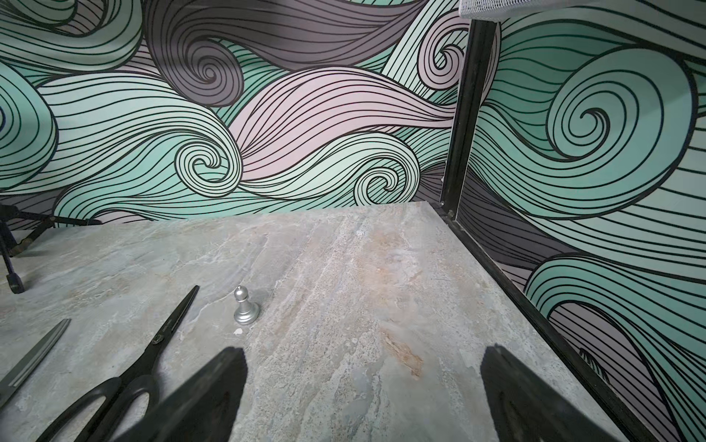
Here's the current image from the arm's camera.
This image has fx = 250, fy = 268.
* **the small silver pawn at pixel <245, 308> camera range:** 26.7 centimetres.
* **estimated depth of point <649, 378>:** 22.5 centimetres.
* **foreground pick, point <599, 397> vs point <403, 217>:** Point <599, 397>.
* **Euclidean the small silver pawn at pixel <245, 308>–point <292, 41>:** 38.0 centimetres.
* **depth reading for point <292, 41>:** 39.9 centimetres.
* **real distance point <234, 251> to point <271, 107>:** 24.1 centimetres.
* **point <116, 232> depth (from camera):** 42.2 centimetres.
